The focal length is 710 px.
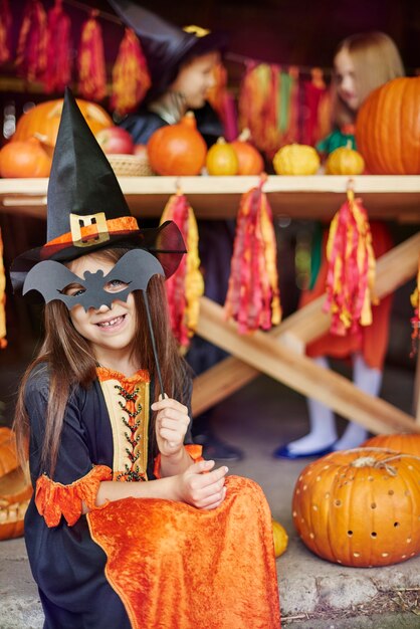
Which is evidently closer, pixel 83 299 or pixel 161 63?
pixel 83 299

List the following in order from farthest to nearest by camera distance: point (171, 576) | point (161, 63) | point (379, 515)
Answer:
point (161, 63), point (379, 515), point (171, 576)

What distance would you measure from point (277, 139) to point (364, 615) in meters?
4.00

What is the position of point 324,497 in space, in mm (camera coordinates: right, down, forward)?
(360, 579, 2250)

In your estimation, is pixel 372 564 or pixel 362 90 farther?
pixel 362 90

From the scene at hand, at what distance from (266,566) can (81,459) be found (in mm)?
490

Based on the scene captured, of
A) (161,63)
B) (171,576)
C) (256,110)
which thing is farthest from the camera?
(256,110)

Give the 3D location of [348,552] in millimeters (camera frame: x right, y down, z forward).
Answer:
(425, 732, 2195)

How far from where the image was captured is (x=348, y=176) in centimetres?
250

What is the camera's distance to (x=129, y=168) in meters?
2.54

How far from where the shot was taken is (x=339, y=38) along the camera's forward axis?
6188 mm

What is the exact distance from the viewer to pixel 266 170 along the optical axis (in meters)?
6.25

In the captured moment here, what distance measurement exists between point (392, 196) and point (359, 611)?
1.41 metres

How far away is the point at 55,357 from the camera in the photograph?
176 centimetres

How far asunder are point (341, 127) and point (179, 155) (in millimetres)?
1198

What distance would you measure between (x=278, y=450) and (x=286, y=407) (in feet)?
3.55

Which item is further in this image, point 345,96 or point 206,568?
point 345,96

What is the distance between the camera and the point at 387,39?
3.17m

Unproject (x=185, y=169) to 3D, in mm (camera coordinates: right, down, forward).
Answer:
(-88, -518, 2545)

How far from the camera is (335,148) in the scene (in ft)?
10.4

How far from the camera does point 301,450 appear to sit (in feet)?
10.7

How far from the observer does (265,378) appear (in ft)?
17.9

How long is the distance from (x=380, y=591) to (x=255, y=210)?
1.29 m
